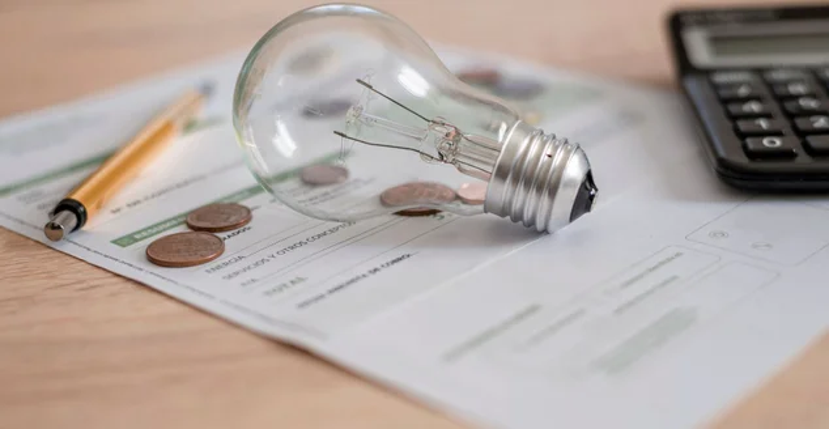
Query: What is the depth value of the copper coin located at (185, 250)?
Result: 42.2 cm
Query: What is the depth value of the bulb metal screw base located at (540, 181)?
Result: 41.5 cm
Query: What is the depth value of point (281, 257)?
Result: 42.2 cm
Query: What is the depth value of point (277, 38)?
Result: 43.3 cm
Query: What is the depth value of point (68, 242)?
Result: 43.6 cm
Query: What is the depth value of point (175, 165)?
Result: 49.2 cm
